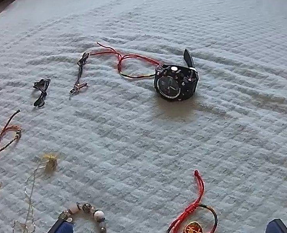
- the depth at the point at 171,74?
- The depth at the point at 171,74 is 350 mm.
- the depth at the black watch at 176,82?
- The depth at the black watch at 176,82 is 350 mm.
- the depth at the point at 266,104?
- The depth at the point at 266,104 is 363 mm.
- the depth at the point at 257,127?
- The depth at the point at 257,127 is 323 mm.
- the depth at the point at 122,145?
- The depth at the point at 122,145 is 318 mm.
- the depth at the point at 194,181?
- The depth at the point at 194,181 is 272 mm.
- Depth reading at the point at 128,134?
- Relative to the camera, the point at 128,134 sits at a depth of 328 mm.
